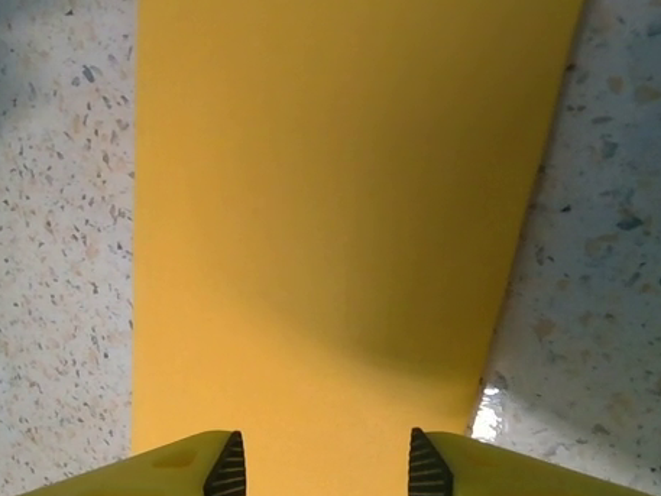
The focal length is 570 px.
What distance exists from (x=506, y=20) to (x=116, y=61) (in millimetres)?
95

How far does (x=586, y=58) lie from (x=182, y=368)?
0.120 m

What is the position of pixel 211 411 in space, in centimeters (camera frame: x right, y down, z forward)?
(-3.2, 4.4, 15.0)

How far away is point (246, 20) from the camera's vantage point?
114 millimetres

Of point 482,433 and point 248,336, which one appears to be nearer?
point 482,433

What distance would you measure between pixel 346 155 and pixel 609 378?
0.060 m

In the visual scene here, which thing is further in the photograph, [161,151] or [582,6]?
[161,151]

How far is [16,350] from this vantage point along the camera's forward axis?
0.658 feet

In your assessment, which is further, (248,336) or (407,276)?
(248,336)

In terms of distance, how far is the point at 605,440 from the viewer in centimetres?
9.7

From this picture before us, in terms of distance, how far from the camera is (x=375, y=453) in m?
0.124

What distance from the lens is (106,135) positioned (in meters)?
0.146

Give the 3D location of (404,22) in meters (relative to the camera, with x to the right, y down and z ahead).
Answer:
(0.013, -0.039, 0.097)

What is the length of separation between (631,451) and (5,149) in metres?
0.183

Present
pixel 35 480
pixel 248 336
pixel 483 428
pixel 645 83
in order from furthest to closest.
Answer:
pixel 35 480 → pixel 248 336 → pixel 483 428 → pixel 645 83

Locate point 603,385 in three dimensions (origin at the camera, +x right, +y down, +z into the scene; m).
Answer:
(0.045, 0.023, 0.095)

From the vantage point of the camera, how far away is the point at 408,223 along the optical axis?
106 millimetres

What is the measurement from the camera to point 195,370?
14.9cm

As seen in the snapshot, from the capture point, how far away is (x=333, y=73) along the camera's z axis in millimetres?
107

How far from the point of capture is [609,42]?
3.25 inches

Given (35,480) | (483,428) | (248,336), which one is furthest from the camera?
(35,480)

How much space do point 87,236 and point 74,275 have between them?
0.053 feet
